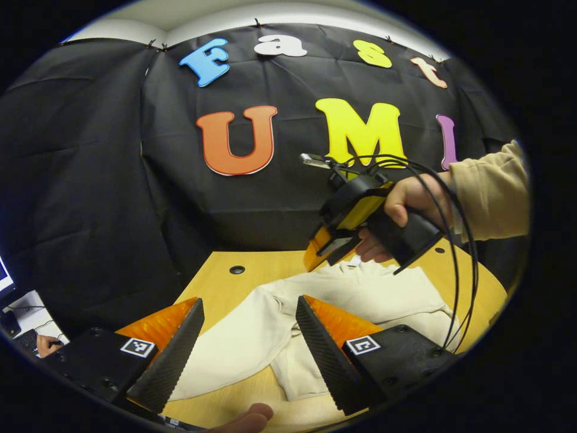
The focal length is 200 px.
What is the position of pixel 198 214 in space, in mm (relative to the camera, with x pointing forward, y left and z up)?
(722, 364, 11)

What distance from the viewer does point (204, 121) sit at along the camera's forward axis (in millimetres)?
620

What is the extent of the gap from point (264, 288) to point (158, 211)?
0.58 meters

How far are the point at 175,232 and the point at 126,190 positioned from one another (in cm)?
30.8

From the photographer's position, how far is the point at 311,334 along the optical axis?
0.344 ft

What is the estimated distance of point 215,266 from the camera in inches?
25.20

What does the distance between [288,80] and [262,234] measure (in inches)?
27.70

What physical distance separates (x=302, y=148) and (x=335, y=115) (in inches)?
7.58

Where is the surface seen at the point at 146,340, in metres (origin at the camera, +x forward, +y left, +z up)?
(0.059, 0.070, -0.075)

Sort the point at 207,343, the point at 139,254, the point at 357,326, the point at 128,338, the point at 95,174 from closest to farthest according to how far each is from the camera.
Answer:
the point at 128,338
the point at 357,326
the point at 207,343
the point at 95,174
the point at 139,254

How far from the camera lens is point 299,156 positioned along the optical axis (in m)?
0.65

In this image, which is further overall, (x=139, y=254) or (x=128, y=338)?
(x=139, y=254)

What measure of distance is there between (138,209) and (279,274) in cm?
63.6

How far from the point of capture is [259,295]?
457 millimetres

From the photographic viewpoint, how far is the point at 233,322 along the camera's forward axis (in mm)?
368

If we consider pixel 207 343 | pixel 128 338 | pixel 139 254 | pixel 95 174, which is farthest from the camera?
pixel 139 254

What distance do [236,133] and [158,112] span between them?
36.9cm

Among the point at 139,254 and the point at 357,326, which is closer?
the point at 357,326

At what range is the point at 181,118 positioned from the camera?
1.961 ft

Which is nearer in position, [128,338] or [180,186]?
[128,338]

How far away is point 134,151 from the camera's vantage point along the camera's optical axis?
55.0cm

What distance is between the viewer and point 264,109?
61.0cm

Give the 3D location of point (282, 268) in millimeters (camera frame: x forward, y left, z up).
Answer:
(630, 15, -199)
